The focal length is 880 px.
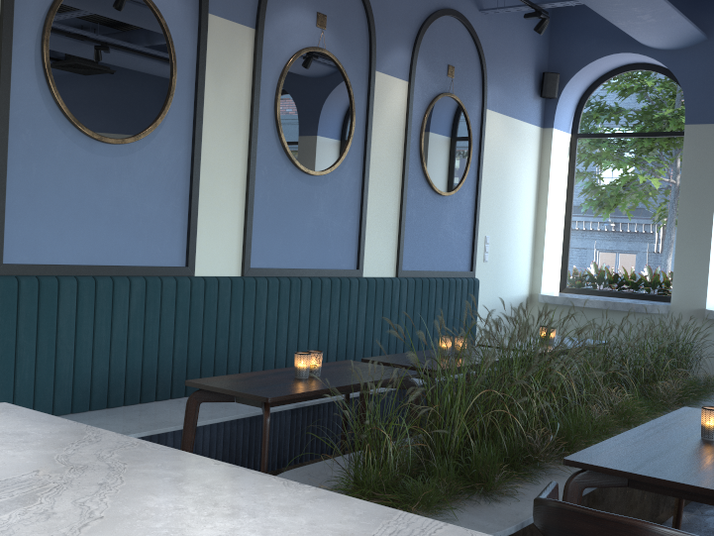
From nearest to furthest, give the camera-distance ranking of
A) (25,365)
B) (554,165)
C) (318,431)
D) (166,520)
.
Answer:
1. (166,520)
2. (25,365)
3. (318,431)
4. (554,165)

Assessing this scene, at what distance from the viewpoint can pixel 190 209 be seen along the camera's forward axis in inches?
200

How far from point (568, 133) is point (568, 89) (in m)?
0.50

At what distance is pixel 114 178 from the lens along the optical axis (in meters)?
4.64

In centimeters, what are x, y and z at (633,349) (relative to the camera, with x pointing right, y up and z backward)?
(172, -51, -548)

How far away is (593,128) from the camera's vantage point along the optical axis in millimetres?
9220

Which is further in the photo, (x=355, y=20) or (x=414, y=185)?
(x=414, y=185)

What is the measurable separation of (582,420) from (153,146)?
2.68m

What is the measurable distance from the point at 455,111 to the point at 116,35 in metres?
3.59

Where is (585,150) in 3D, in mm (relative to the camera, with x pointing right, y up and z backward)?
(2400, 1235, -9263)

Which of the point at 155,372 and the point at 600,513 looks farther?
the point at 155,372

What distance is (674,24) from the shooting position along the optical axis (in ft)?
24.7

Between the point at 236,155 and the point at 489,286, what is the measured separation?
3.63 metres

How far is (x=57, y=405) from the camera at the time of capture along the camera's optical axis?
171 inches

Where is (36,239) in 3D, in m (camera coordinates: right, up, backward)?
(-1.57, 0.14, -4.28)

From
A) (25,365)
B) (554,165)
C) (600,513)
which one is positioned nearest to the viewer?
(600,513)

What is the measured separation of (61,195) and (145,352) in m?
0.97

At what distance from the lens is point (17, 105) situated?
13.6 ft

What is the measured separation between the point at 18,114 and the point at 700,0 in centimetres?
644

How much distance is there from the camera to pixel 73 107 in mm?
4392

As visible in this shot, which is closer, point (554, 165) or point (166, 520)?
point (166, 520)

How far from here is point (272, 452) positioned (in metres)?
4.98

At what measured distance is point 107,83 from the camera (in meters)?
4.55
